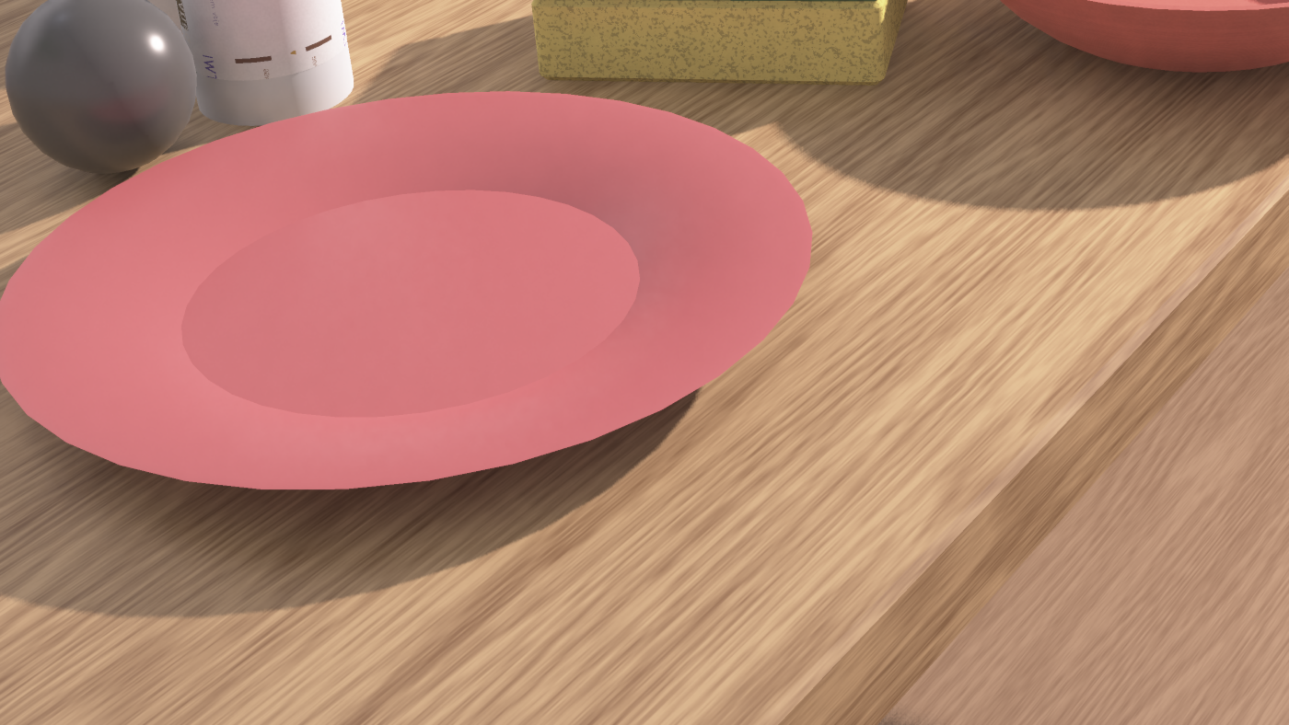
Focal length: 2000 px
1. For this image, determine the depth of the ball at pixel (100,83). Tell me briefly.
About 21.9 inches from the camera.
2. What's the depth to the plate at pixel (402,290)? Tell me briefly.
Roughly 19.9 inches.
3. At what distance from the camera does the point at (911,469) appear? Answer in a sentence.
The depth is 16.8 inches.
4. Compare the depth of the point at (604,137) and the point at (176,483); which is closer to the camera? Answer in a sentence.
That would be the point at (176,483).
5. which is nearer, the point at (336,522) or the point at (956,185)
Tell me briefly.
The point at (336,522), by the look of it.
